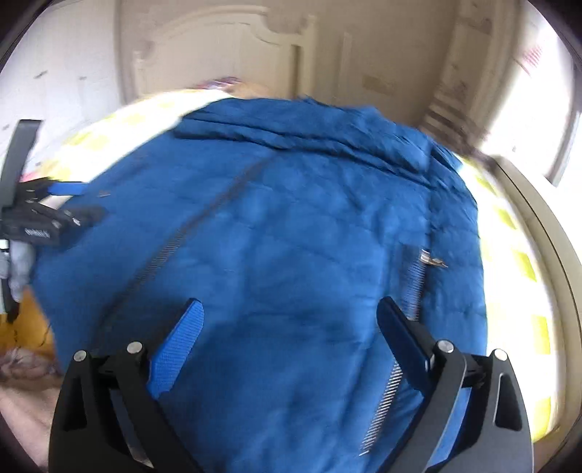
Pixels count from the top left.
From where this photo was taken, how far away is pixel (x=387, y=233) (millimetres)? 176 mm
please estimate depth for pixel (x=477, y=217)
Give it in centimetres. 20.5 cm
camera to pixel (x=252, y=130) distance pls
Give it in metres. 0.296 m
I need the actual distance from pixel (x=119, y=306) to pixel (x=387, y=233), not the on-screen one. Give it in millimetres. 212 mm
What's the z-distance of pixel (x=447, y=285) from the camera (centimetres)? 14.2 cm
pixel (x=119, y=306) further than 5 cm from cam yes
